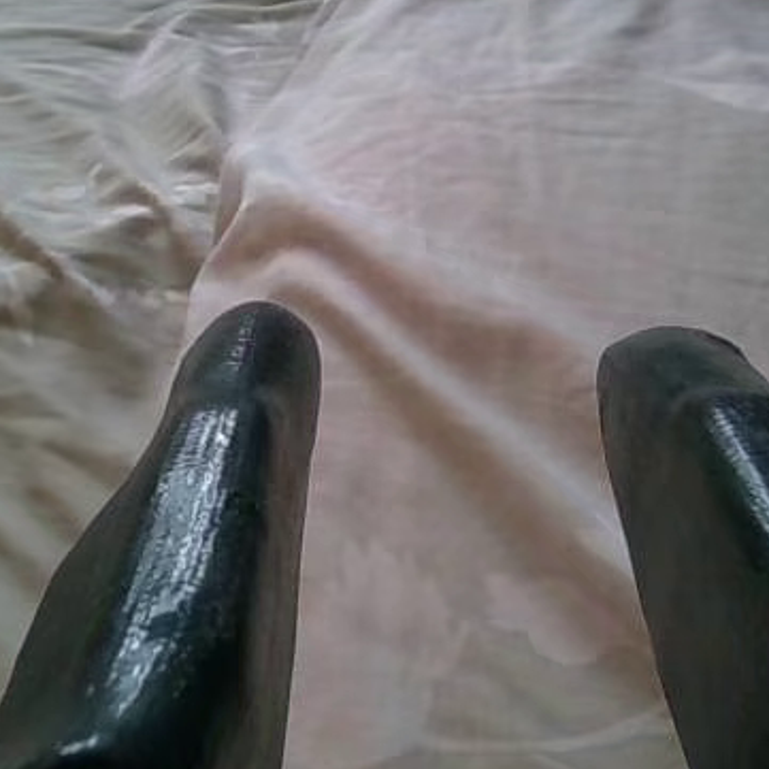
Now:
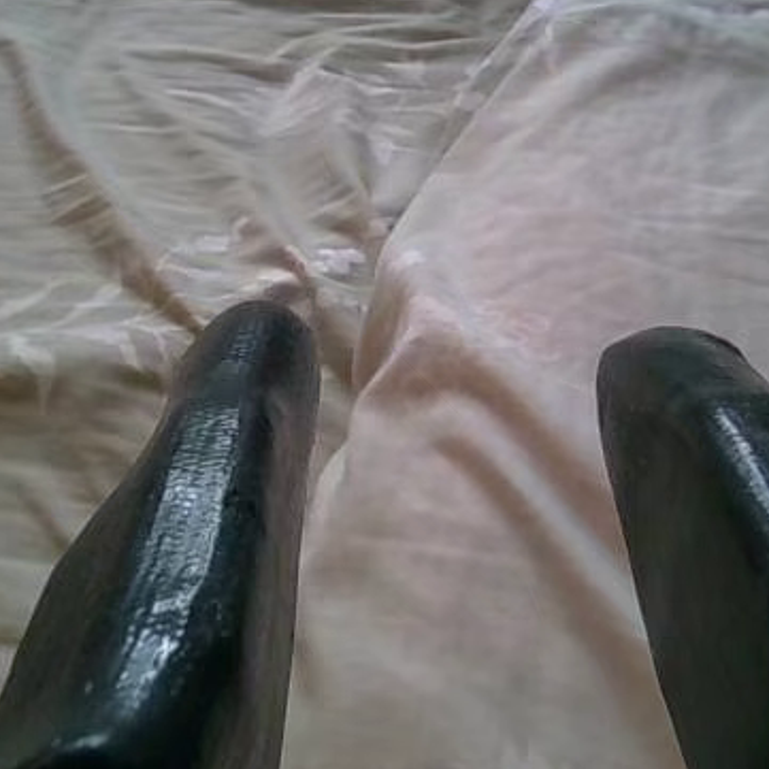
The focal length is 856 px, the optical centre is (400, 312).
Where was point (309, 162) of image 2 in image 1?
[166, 115]
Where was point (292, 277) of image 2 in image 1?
[148, 210]
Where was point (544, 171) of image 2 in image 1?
[377, 67]
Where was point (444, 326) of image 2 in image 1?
[279, 198]
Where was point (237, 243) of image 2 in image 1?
[93, 190]
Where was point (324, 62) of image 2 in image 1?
[177, 27]
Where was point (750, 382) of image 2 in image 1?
on the gripper
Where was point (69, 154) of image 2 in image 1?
out of view
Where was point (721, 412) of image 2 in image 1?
on the gripper
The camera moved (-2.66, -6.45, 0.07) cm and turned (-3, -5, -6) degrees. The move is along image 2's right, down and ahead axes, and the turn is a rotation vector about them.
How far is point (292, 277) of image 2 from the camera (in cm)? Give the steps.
Same point in image 1: (148, 210)
Lens distortion: small
Without the rotation = (148, 210) rotated by (3, 5, 6) degrees = (240, 145)
Shift in y = 145 - 277 = -132 px
Pixels from centre = 145 - 312 = -167 px
Depth = (focal length * move down - pixels from centre * move ahead) / shift = (856 * (-6.45) - (-167) * 0.07) / (-132) = (-5521.2 - (-11.69)) / (-132) = -5509.51 / (-132) = 41.7 cm
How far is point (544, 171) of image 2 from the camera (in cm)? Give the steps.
Same point in image 1: (377, 67)
Lens distortion: small
Without the rotation = (377, 67) rotated by (3, 5, 6) degrees = (481, 20)
Shift in y = 20 - 171 = -151 px
Pixels from centre = 20 - 312 = -292 px
Depth = (focal length * move down - pixels from centre * move ahead) / shift = (856 * (-6.45) - (-292) * 0.07) / (-151) = (-5521.2 - (-20.44)) / (-151) = -5500.76 / (-151) = 36.4 cm
